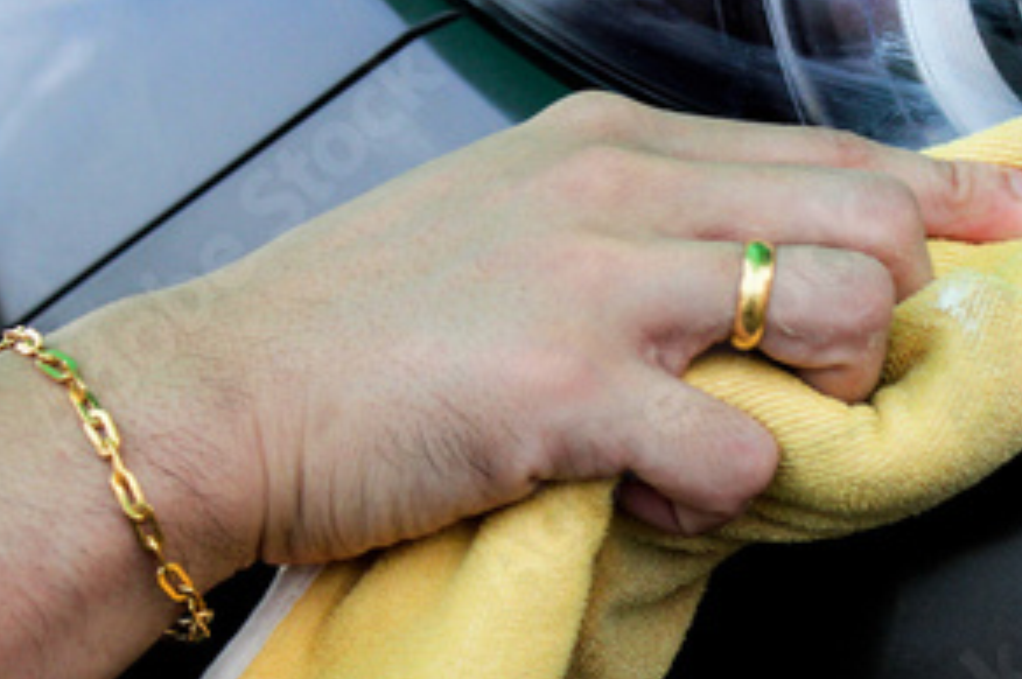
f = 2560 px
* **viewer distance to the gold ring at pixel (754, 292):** 485 millimeters
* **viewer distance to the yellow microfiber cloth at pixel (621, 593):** 498 millimeters
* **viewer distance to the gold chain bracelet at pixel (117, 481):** 488 millimeters
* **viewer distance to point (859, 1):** 541 millimeters
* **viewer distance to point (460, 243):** 495 millimeters
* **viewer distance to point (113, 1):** 583 millimeters
